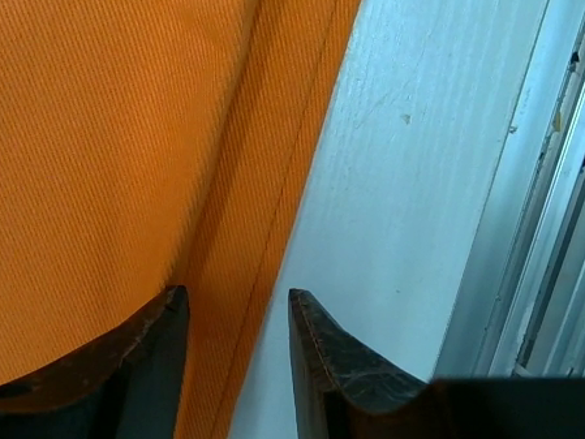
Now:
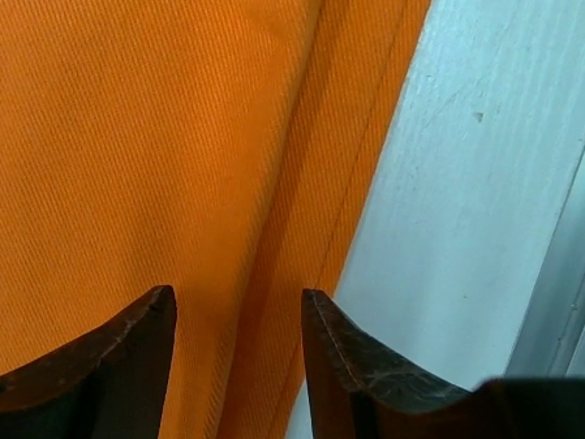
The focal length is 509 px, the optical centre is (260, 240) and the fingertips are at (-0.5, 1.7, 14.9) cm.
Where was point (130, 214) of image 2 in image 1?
[64, 217]
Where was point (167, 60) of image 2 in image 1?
[99, 61]
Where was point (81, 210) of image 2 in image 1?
[12, 214]
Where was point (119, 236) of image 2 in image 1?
[52, 240]
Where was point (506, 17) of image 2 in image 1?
[429, 24]
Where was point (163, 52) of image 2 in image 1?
[94, 53]
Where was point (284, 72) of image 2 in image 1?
[220, 76]
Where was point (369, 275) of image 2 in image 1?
[306, 273]
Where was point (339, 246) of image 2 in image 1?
[276, 245]
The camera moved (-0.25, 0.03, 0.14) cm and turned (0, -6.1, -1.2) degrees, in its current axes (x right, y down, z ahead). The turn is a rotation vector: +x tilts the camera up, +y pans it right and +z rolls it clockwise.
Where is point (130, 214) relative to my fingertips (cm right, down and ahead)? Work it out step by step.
In image 1: (64, 217)
Lens distortion: small
Corrected for the turn = (64, 217) rotated by (0, 6.1, 1.2) degrees = (124, 214)
Shift in x = 124 - 130 = -6 px, too small to triangulate
Estimated depth ≈ 15.1 cm
Right of the camera = (x - centre x) × depth / focal length = (130 - 260) × 15.1 / 509 = -3.9 cm
Down from the camera = (y - centre y) × depth / focal length = (214 - 240) × 15.1 / 509 = -0.8 cm
From the fingertips = (right, down, depth) - fingertips = (-3.9, -0.8, 15.1) - (-0.5, 1.7, 14.9) = (-3.4, -2.5, 0.2) cm
Between the fingers? no
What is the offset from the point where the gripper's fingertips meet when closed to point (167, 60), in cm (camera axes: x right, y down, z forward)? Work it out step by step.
In image 1: (99, 61)
Lens distortion: small
Corrected for the turn = (99, 61) rotated by (0, 6.1, 1.2) degrees = (161, 63)
Shift in x = 161 - 167 = -6 px, too small to triangulate
Estimated depth ≈ 14.1 cm
Right of the camera = (x - centre x) × depth / focal length = (167 - 260) × 14.1 / 509 = -2.6 cm
Down from the camera = (y - centre y) × depth / focal length = (60 - 240) × 14.1 / 509 = -5.0 cm
From the fingertips = (right, down, depth) - fingertips = (-2.6, -5.0, 14.1) - (-0.5, 1.7, 14.9) = (-2.1, -6.7, -0.8) cm
Between the fingers? no
